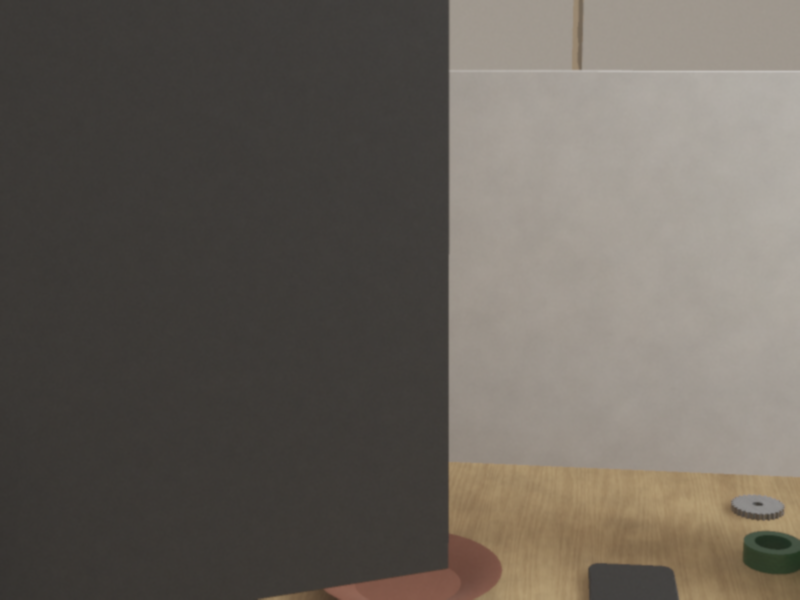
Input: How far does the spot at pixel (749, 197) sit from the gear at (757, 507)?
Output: Best guess: 0.46 m.
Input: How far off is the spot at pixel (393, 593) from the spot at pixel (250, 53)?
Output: They're about 0.55 m apart.
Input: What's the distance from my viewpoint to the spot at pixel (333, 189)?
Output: The depth is 0.73 m.
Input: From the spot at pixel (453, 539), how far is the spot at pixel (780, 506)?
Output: My estimate is 0.33 m.
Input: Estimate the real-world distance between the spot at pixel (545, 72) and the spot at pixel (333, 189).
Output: Around 0.90 m, point to point.
